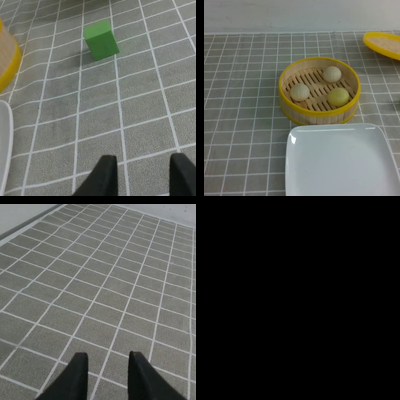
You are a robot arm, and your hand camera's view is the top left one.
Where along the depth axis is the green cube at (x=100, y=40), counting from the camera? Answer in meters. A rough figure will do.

0.38 m

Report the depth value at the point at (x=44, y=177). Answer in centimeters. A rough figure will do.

29 cm

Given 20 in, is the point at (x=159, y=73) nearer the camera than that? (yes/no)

Yes

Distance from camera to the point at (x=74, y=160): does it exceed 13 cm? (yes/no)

Yes

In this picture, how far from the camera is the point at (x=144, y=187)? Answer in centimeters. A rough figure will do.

24 cm

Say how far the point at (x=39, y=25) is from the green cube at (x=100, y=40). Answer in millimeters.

196 mm

